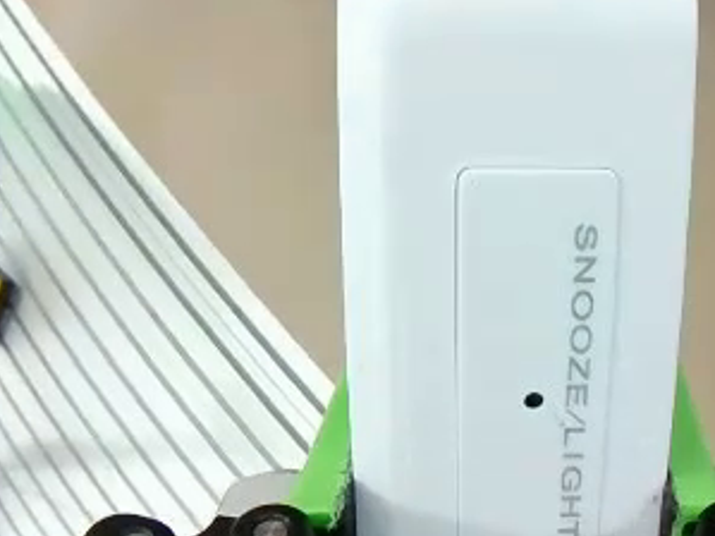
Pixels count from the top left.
- what depth is the surface at 438,58 at
- 4.0 inches
- what depth is the surface at 326,305 at
- 18.8 inches
- what depth is the surface at 228,470 at
- 26.5 inches
- what depth is the surface at 65,151 at
- 30.3 inches
- what depth is the surface at 517,89 at
- 4.0 inches
- what depth is the surface at 704,61 at
- 15.7 inches
- If you stretched a string from the surface at 438,58 straight to the surface at 517,89, how long would it be?
- 0.4 inches
- Is the surface at 426,384 less than 2 inches away from where the picture was taken?
- nope
